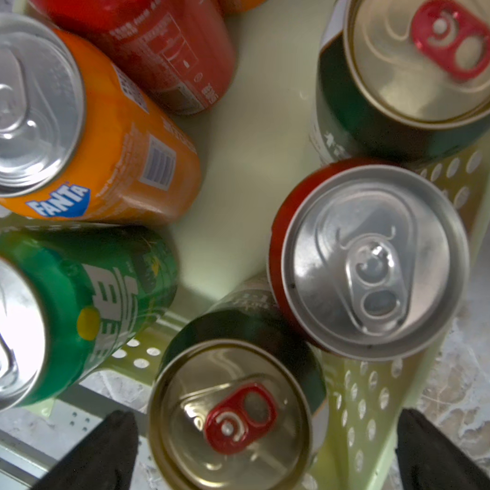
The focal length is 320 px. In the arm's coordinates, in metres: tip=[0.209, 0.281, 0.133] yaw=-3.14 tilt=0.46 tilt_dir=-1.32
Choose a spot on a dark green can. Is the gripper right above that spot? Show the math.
Dark green can: at (232, 424)
Where the gripper would land: (270, 418)
Offset right in the picture ≈ -0.012 m
Offset up in the picture ≈ -0.002 m
Picture right, in the arm's axes = (cos(yaw), sin(yaw)) = (cos(-3.14), sin(-3.14)) = (-1.000, -0.002)
Picture up, in the arm's axes = (-sin(yaw), cos(yaw)) = (0.002, -1.000)
Move = offset right × picture right + offset up × picture up = -0.012 × (-1.000, -0.002) + (-0.002) × (0.002, -1.000) = (0.012, 0.002) m
New position = tip + move = (0.209, 0.281) + (0.012, 0.002) = (0.221, 0.283) m
Distance to move = √(0.012² + 0.002²) = 0.012 m
Lined up (within 0.02 m)? 0.012 < 0.02, so yes
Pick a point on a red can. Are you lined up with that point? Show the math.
Red can: at (373, 259)
Where the gripper would land: (270, 418)
Offset right in the picture ≈ 0.030 m
Offset up in the picture ≈ 0.048 m
Picture right, in the arm's axes = (cos(yaw), sin(yaw)) = (cos(-3.14), sin(-3.14)) = (-1.000, -0.002)
Picture up, in the arm's axes = (-sin(yaw), cos(yaw)) = (0.002, -1.000)
Move = offset right × picture right + offset up × picture up = 0.030 × (-1.000, -0.002) + 0.048 × (0.002, -1.000) = (-0.030, -0.048) m
New position = tip + move = (0.209, 0.281) + (-0.030, -0.048) = (0.179, 0.233) m
Distance to move = √((-0.030)² + (-0.048)²) = 0.057 m
Lined up (within 0.02 m)? 0.057 ≥ 0.02, so no
